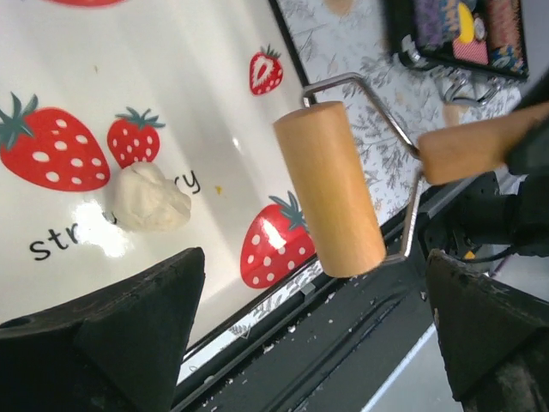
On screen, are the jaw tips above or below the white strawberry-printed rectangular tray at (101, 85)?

In the photo, the jaw tips are below the white strawberry-printed rectangular tray at (101, 85).

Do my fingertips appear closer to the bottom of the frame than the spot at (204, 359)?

No.

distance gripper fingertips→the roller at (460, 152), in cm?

Looks like 9.5 centimeters.

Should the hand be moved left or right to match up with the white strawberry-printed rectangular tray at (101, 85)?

My answer: left.

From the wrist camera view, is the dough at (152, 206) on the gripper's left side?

yes

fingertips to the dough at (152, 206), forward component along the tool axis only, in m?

Estimated 0.060 meters.

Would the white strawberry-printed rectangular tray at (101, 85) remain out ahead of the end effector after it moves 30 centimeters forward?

no

